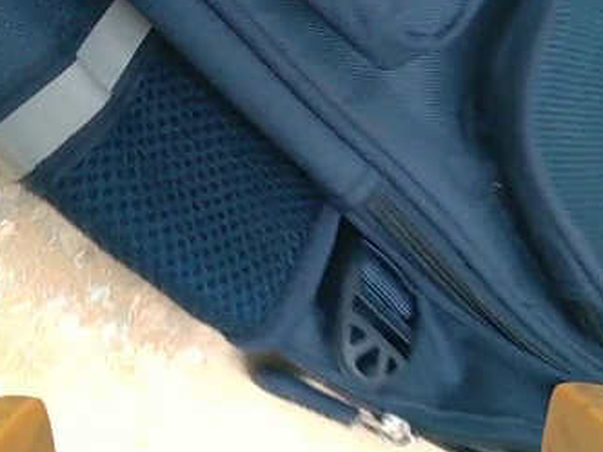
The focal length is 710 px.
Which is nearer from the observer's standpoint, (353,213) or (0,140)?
(0,140)

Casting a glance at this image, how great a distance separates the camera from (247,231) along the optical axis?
0.163 metres

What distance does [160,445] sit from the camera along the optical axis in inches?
7.36

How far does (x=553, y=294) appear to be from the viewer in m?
0.210

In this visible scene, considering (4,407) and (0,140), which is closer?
(4,407)

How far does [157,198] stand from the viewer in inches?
5.91

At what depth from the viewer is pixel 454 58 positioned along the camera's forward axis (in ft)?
0.599

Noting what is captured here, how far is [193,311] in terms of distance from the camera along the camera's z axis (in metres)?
0.158

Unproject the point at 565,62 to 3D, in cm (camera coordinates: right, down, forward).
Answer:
(7.4, -4.6, 19.5)

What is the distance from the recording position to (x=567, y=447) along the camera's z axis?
0.297 ft

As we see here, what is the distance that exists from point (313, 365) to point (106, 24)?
94 mm

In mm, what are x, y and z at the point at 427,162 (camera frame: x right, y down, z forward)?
(32, -16, 178)

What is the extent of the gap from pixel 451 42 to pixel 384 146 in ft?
0.117

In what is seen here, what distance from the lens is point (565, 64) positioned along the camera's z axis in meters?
0.195

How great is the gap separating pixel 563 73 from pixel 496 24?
0.024m

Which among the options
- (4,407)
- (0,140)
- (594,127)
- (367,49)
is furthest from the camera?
(594,127)

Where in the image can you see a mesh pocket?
(187,187)

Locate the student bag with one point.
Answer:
(440, 4)

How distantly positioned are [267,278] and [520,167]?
75 mm
